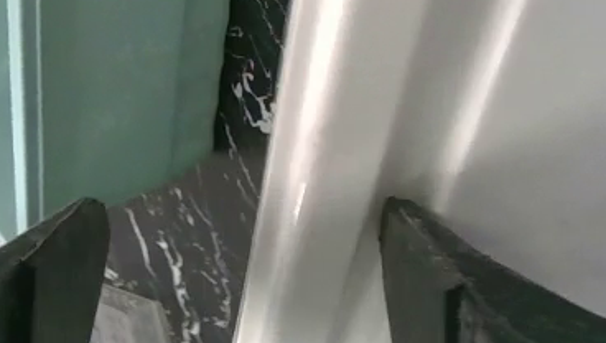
Which is at a greater distance from the camera, the surface at 233,78 or the surface at 384,38?
the surface at 233,78
How far is it from the surface at 33,139 over to the surface at 233,78? A rough figure will do.
approximately 0.14 m
is the surface at 99,33 more distant from the lens than the surface at 381,17
(yes/no)
yes
